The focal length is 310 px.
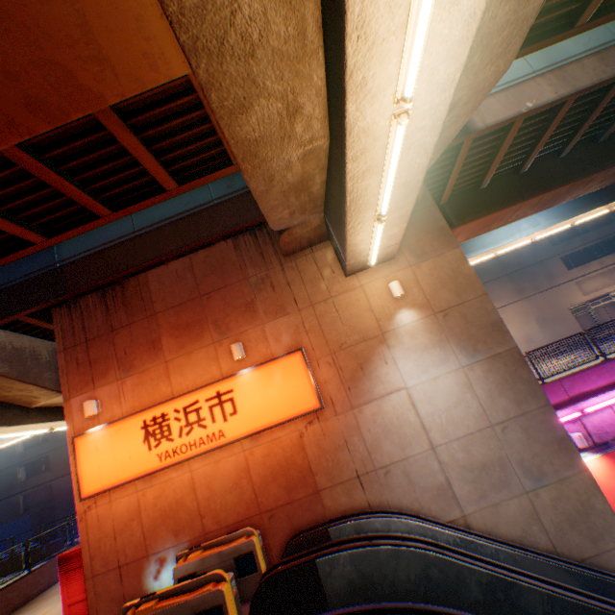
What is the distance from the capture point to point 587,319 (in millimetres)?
32906

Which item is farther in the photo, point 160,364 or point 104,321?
point 104,321

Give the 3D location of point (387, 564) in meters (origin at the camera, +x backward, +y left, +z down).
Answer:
(-4.95, -1.29, 4.13)

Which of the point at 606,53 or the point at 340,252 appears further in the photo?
the point at 606,53

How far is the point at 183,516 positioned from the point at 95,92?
349 inches

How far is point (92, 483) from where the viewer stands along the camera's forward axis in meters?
8.04

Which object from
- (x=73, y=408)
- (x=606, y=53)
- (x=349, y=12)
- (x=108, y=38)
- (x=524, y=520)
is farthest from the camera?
(x=606, y=53)

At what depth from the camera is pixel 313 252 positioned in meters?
9.20

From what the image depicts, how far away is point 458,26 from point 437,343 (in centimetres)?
654

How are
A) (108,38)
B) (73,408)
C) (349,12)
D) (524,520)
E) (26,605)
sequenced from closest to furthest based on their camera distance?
(349,12)
(108,38)
(524,520)
(73,408)
(26,605)

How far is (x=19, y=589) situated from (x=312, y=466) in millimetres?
14840

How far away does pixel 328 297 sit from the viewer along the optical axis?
879cm

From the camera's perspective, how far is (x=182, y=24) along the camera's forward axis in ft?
9.31

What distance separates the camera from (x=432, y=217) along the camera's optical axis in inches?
356

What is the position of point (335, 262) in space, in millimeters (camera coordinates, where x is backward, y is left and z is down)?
(-9031, -833, -1312)

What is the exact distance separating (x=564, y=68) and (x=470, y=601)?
1445 centimetres

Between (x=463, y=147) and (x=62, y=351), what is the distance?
14266mm

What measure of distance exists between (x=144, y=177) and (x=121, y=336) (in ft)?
15.6

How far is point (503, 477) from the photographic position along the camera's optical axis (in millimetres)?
7148

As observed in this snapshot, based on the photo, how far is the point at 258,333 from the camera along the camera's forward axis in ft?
28.7

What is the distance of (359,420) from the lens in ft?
25.7

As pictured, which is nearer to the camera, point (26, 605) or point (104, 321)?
point (104, 321)

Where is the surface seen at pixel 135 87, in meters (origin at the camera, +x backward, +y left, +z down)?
(-3.93, 2.19, -2.81)
